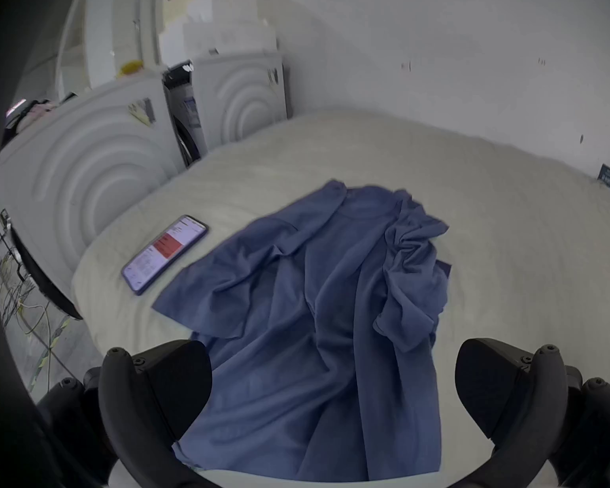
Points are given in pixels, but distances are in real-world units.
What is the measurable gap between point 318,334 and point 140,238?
1.213 feet

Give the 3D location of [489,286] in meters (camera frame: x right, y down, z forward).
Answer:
(0.238, 0.060, 0.223)

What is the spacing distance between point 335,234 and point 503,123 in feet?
3.455

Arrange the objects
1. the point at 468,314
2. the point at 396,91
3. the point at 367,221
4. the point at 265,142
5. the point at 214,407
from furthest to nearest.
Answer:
the point at 396,91 → the point at 265,142 → the point at 367,221 → the point at 468,314 → the point at 214,407

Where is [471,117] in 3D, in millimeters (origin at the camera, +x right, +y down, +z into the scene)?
(745, -579, 712)

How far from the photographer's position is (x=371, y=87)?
2.876ft

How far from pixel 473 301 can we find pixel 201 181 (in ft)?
1.859

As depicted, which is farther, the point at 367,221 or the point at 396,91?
the point at 396,91

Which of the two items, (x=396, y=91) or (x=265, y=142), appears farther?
(x=396, y=91)

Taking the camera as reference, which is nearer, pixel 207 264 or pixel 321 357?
pixel 321 357

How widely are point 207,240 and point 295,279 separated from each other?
17.4 centimetres

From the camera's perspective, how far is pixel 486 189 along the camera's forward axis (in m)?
0.376

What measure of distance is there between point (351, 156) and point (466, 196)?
284 millimetres

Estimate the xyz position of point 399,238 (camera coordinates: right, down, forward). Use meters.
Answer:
(0.114, -0.005, 0.255)

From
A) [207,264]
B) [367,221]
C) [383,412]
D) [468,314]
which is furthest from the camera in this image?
[367,221]

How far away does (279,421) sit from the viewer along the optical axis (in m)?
0.154

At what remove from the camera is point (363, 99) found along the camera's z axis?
935mm

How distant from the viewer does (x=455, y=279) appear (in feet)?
0.792

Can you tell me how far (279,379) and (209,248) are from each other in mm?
221

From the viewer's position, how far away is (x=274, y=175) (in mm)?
465

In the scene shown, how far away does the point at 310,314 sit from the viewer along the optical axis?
232 mm

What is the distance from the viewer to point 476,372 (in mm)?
58

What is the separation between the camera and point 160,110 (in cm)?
50.1
